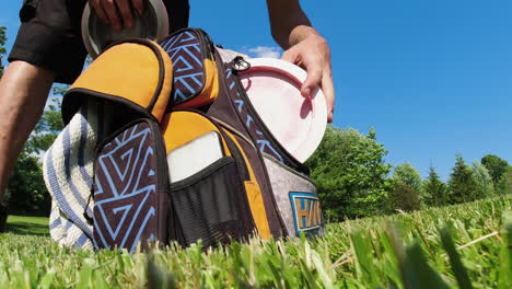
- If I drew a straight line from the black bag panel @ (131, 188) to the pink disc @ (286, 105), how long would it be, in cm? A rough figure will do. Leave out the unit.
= 45
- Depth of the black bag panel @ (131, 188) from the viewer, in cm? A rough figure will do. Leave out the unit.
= 81
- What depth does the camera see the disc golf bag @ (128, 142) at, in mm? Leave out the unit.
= 840
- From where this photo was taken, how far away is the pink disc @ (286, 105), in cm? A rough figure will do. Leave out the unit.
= 116
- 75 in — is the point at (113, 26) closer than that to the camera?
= Yes
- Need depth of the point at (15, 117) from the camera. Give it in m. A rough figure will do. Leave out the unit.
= 1.09
